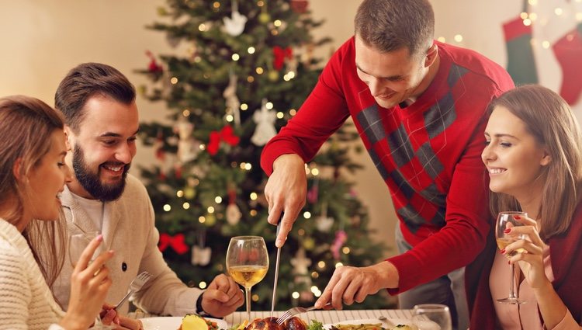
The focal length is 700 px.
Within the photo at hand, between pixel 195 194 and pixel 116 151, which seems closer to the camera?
pixel 116 151

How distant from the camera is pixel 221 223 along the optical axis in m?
3.98

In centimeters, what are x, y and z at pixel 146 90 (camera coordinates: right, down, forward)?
(-89, -46, 432)

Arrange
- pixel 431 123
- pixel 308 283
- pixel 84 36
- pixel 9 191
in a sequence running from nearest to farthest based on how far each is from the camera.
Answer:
1. pixel 9 191
2. pixel 431 123
3. pixel 308 283
4. pixel 84 36

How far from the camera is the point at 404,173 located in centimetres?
222

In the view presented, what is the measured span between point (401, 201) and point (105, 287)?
1236 millimetres

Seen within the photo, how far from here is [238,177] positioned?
385 cm

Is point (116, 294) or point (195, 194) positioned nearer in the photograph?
point (116, 294)

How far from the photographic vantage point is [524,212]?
1.76 metres

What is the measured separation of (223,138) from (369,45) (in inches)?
85.3

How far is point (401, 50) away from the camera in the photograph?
1.79 m

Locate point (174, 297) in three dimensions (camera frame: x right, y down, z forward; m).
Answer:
(-0.37, 0.42, 2.22)

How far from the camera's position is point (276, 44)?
4004mm

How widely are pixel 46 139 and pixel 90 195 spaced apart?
74 cm

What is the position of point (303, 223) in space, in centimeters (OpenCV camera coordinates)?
(7, 32, 391)

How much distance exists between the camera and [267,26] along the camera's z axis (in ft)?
12.9

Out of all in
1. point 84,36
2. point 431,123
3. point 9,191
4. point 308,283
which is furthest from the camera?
point 84,36

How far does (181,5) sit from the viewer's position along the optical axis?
13.3ft

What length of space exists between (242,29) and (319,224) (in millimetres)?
1180

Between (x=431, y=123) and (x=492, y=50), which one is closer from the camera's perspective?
(x=431, y=123)

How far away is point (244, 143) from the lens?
400 centimetres

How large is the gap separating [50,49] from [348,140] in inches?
81.6

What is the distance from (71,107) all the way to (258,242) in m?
0.82
